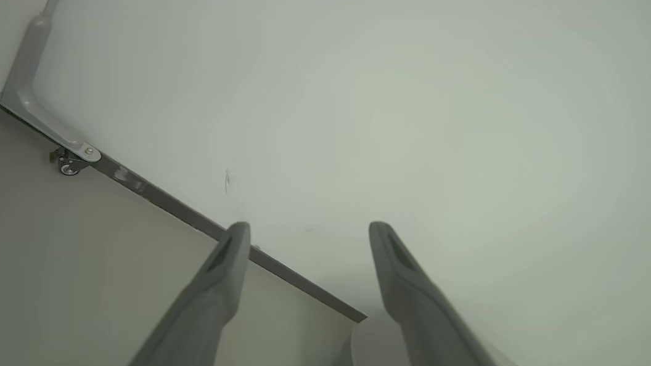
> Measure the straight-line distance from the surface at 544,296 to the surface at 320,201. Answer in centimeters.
85
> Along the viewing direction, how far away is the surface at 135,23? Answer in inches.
22
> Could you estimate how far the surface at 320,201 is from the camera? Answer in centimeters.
79
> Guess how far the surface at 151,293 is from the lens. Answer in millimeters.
589
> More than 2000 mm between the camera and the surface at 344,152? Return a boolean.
false
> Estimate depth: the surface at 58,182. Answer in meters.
0.61
